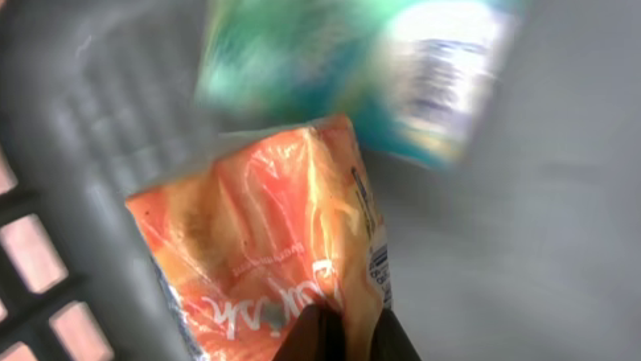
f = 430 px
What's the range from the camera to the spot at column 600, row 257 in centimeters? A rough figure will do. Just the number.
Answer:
14
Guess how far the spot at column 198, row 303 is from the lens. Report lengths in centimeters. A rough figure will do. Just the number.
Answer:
11
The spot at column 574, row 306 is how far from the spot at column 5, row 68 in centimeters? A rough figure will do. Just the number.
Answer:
21
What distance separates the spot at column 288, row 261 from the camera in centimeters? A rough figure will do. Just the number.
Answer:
10
